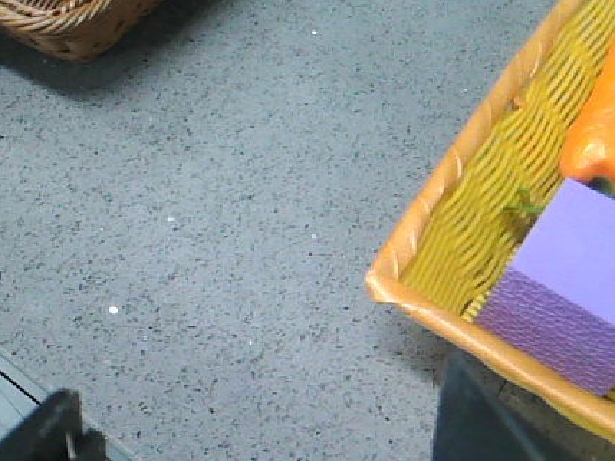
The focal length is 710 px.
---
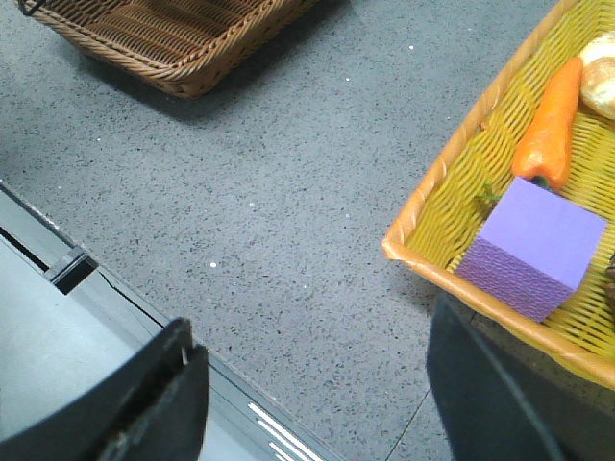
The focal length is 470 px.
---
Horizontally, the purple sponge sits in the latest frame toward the right.
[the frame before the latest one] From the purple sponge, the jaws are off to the left as seen in the photo.
